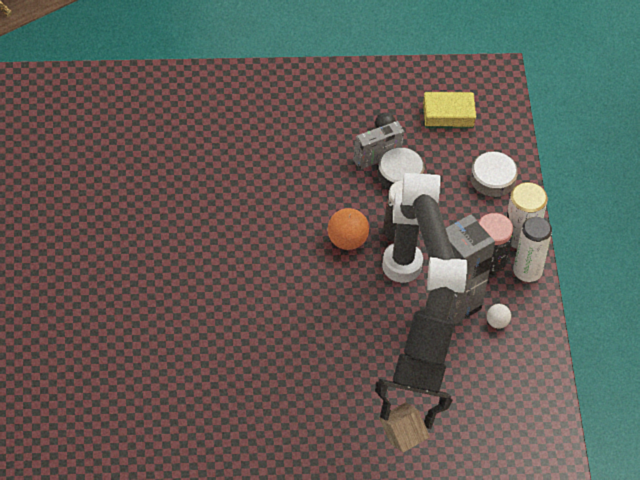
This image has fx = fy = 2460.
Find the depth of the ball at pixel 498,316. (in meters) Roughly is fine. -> Approximately 4.3 m
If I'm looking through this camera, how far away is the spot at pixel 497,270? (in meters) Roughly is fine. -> Approximately 4.4 m
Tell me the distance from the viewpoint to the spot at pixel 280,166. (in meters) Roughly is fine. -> Approximately 4.6 m
